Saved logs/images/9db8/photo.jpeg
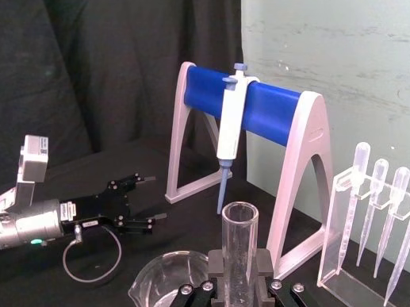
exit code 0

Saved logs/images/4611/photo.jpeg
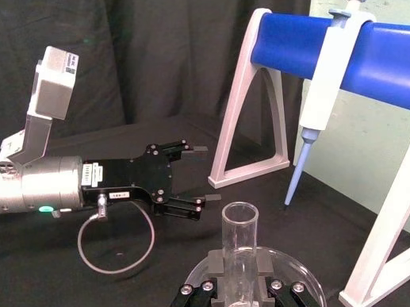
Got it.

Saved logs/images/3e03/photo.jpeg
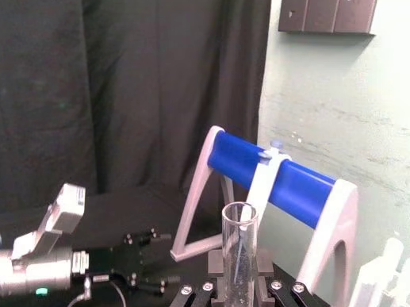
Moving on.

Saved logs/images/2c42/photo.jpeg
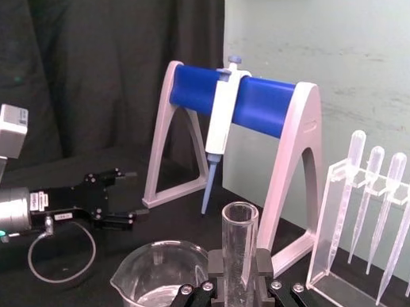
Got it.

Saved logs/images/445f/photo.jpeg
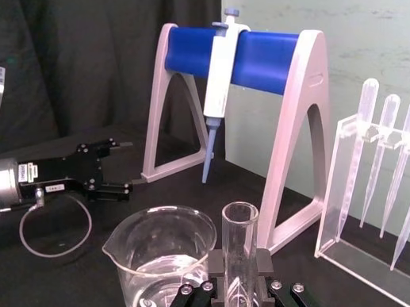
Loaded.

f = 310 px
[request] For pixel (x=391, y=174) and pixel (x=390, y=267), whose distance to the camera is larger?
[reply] pixel (x=391, y=174)
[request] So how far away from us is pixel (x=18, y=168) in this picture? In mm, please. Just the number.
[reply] 387
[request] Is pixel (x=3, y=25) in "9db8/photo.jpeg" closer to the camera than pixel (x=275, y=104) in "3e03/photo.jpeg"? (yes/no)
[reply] Yes.
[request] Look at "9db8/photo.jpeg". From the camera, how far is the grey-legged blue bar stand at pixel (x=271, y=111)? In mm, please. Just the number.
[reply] 419
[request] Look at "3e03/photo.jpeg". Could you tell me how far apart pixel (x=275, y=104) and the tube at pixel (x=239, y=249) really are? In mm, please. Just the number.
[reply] 875
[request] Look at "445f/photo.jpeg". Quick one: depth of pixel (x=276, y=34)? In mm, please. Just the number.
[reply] 376
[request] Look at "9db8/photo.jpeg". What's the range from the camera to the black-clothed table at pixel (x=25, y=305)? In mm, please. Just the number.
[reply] 464
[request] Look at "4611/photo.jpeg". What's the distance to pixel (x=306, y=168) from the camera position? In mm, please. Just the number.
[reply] 975
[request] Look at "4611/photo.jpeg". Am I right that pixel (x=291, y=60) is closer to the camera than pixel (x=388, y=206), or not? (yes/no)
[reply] No.
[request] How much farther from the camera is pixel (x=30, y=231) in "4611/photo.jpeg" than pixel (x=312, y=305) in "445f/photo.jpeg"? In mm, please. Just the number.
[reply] 316
